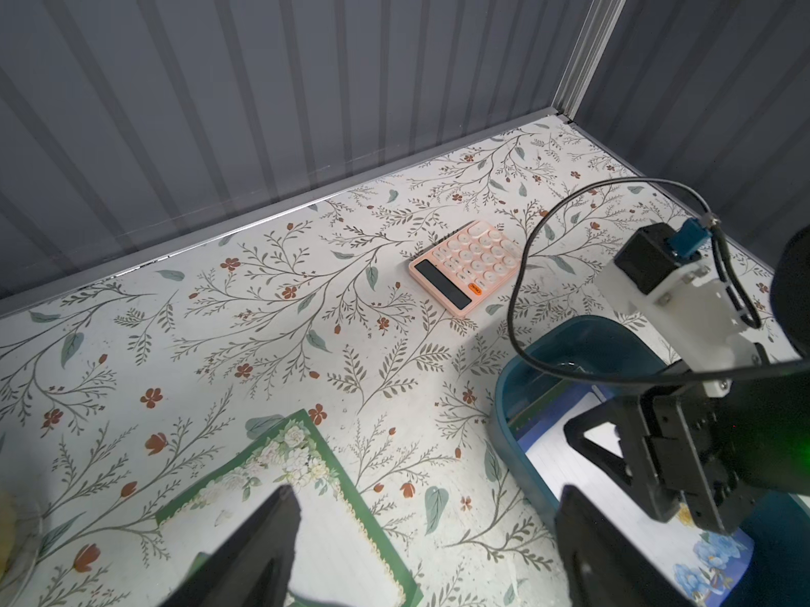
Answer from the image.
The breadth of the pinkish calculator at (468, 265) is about 3.5in.
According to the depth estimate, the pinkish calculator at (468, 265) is 16.0in from the camera.
